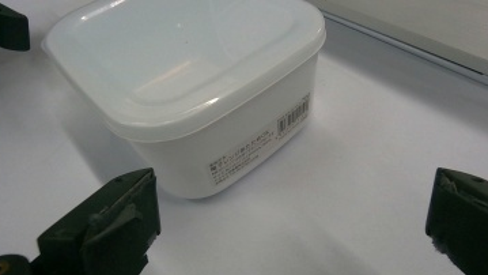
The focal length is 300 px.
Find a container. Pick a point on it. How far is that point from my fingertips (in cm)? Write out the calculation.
Where the fingertips would meet: at (290, 180), depth: about 11.2 cm
Container: at (233, 110), depth: about 12.4 cm
Forward = object depth - fingertip depth = 12.4 - 11.2 = 1.2 cm
Right of the fingertips: about -2.3 cm
Down from the fingertips: about -2.8 cm
Distance = sqrt(forward^2 + right^2 + down^2) = sqrt(1.2^2 + (-2.3)^2 + (-2.8)^2) = 3.8 cm
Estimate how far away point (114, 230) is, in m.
0.067
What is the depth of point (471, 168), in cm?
16.1
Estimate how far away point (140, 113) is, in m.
0.109
